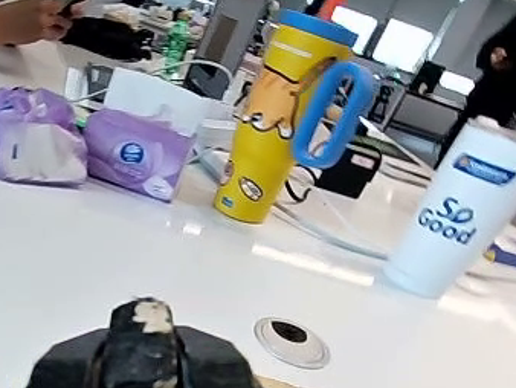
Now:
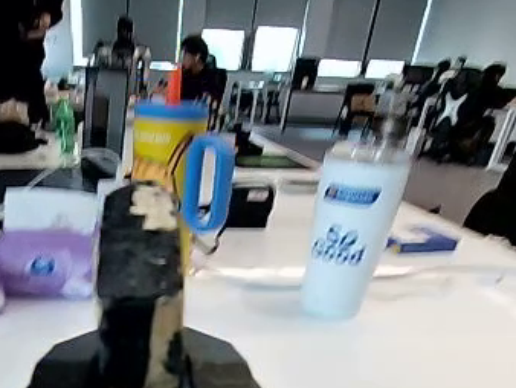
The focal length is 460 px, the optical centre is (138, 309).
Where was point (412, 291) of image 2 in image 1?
[500, 298]
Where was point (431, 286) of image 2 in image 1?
out of view
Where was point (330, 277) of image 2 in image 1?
[427, 251]
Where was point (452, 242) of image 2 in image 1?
out of view
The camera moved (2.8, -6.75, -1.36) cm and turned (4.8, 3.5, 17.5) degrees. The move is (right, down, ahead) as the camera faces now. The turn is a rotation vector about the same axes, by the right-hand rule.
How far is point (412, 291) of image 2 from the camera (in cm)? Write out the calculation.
In image 1: (500, 298)
Lens distortion: small
Without the rotation = (500, 298) rotated by (-4.8, -3.5, -17.5) degrees = (441, 237)
Shift in y = 237 - 291 = -54 px
Pixels from centre = 237 - 309 = -72 px
Depth = (focal length × move down - pixels from centre × move ahead) / shift = (460 × (-6.75) - (-72) × (-1.36)) / (-54) = (-3105 - 97.92) / (-54) = -3202.92 / (-54) = 59.3 cm
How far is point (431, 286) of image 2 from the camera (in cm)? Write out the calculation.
In image 1: out of view, so can't triangulate
Estimated depth ≈ 61.8 cm
